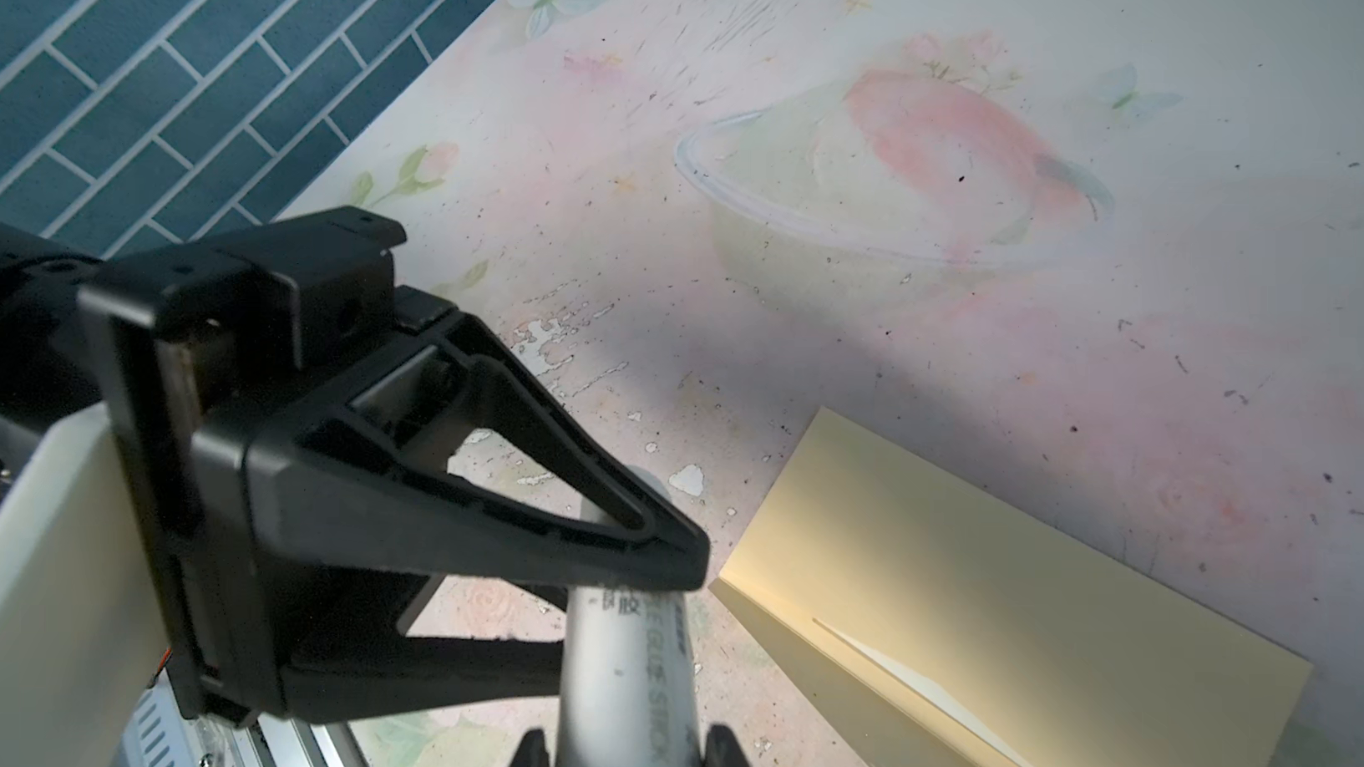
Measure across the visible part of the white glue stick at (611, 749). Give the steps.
Actual span ~ 2.2 cm
Edge pixels: (555, 749), (700, 749)
Apparent span = 700 - 555 = 145 px
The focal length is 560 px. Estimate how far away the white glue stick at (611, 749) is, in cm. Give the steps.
Depth = focal length * actual span / apparent span = 560 * 2.2 / 145 = 8.5 cm
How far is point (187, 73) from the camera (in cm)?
50.1
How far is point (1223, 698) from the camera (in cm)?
24.1
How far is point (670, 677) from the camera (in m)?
0.098
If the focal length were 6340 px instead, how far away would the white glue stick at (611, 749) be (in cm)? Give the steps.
Depth = focal length * actual span / apparent span = 6340 * 2.2 / 145 = 96.2 cm
